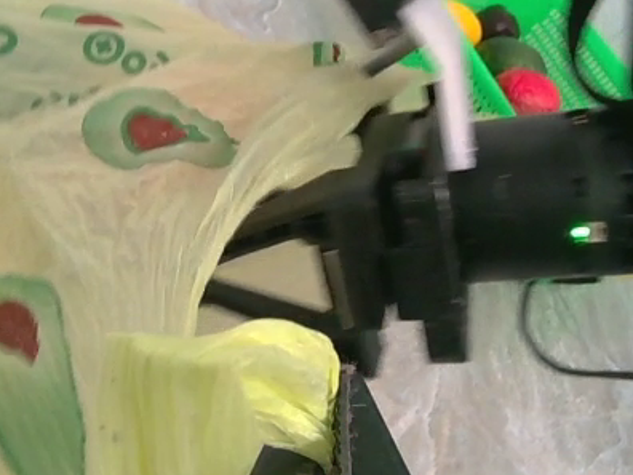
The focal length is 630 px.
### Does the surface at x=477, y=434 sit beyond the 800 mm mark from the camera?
no

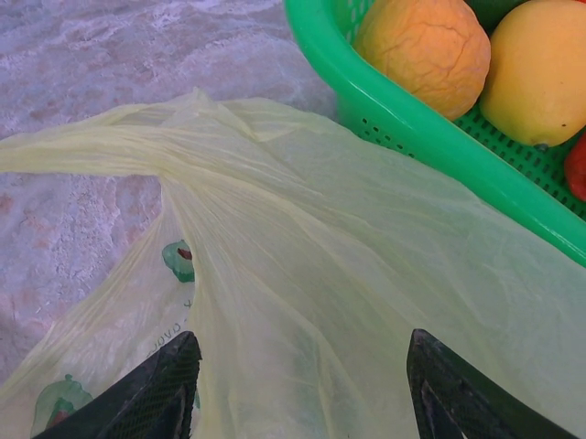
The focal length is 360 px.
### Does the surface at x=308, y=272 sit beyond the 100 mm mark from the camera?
yes

